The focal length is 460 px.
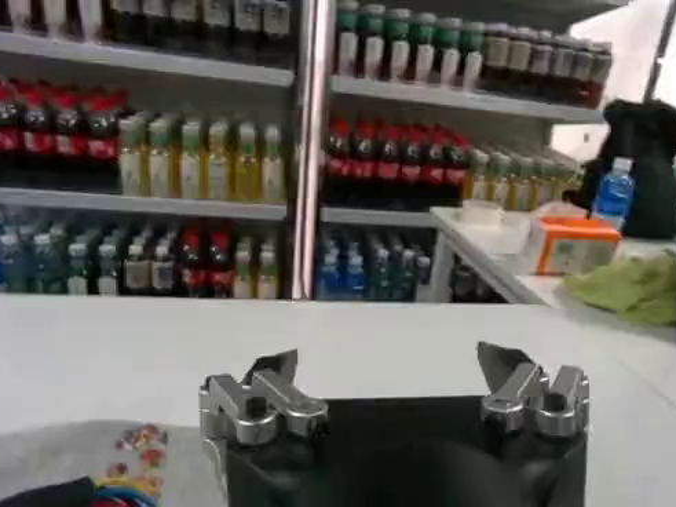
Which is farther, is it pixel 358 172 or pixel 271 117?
pixel 271 117

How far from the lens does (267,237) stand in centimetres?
150.9

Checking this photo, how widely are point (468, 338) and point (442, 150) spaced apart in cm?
90.5

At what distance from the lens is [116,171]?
49.87 inches

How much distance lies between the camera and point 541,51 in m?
1.287

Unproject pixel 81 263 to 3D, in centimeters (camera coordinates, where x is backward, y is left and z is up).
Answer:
(-130.0, 69.2, -2.9)

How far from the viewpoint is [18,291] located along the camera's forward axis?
128.7 cm

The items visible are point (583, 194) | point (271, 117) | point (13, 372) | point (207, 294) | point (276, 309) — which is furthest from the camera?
point (271, 117)

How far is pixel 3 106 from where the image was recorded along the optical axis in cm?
117.8

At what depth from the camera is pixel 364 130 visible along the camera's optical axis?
1.318 meters

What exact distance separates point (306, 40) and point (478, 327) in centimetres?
80.9

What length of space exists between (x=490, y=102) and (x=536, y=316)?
0.887 meters

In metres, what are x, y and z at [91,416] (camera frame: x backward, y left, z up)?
(-0.371, 0.192, -0.128)

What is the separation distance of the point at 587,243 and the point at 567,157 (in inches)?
33.09

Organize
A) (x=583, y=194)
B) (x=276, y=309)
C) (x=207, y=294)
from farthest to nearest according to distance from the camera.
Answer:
1. (x=207, y=294)
2. (x=583, y=194)
3. (x=276, y=309)

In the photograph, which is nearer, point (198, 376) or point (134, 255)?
point (198, 376)

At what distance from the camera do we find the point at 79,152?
47.81 inches

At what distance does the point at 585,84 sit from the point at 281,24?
3.037 ft

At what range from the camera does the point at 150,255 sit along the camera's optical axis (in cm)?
132.4

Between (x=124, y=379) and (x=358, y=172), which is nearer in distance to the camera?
(x=124, y=379)

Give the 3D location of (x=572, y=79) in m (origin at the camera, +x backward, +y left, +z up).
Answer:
(-1.327, -0.712, 0.530)

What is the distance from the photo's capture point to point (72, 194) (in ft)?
3.950

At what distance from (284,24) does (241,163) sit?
0.378 meters
